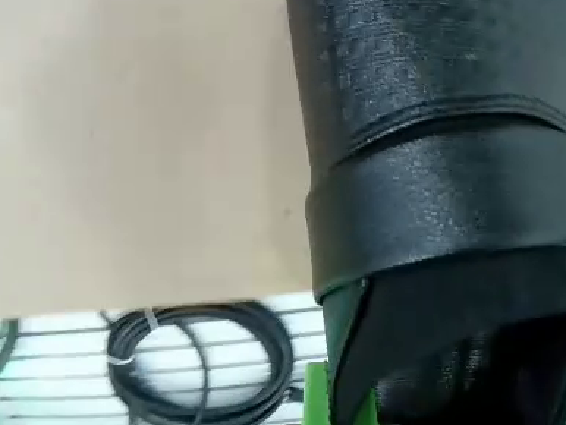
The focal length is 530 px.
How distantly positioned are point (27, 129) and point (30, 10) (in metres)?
0.058

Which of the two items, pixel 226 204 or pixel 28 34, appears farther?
pixel 226 204

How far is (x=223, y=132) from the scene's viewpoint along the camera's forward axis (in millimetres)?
246

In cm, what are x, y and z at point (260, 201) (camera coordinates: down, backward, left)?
(-0.6, -26.4, 1.1)

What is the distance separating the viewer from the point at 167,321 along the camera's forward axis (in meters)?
0.462

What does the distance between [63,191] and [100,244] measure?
0.115 ft

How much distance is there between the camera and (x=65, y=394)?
50.8 cm

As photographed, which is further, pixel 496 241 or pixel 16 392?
pixel 16 392

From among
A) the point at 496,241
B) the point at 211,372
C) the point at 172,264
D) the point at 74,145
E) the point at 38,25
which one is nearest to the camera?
the point at 496,241

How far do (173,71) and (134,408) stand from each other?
383 millimetres

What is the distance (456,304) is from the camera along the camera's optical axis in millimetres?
93

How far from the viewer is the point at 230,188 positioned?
26.0 centimetres

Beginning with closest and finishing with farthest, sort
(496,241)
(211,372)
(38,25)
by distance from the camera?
(496,241), (38,25), (211,372)

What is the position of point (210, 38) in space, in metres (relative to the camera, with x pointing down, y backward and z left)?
(-0.077, -0.225, 0.033)

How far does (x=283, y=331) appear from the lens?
47.7 centimetres

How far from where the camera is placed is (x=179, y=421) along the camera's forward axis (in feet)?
1.670

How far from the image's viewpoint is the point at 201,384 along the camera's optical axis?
0.508 m

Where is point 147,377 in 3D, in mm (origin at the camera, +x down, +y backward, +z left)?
(163, -502, 138)

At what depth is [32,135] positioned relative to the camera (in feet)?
0.786

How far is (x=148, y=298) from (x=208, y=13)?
15.6cm

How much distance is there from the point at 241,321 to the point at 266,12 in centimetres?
30.8

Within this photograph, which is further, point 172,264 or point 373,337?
point 172,264

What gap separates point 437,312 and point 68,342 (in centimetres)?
46.3
